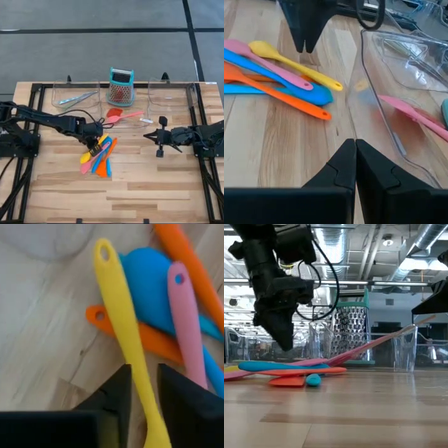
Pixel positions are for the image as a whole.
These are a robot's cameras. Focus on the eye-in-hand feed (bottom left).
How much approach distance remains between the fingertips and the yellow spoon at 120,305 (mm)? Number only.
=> 31
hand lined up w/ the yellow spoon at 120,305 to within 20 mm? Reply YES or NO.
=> NO
